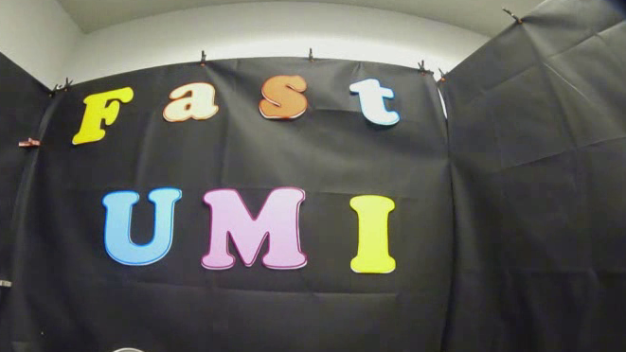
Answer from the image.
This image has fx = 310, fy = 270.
The estimated depth of the spot at pixel (432, 124) from the camera is 127.8 cm.
The spot at pixel (427, 203) sits 113.1 cm from the camera.
Of the spot at pixel (281, 261) and the spot at pixel (98, 111), the one with the larger depth is the spot at pixel (98, 111).
Of the spot at pixel (494, 195) and the spot at pixel (146, 165), the more distant from the viewpoint is the spot at pixel (146, 165).
The z-distance from the camera to the spot at pixel (245, 276) is 97.5 cm.
Going straight from the spot at pixel (494, 195) to the spot at pixel (146, 165) covers 133.4 cm.
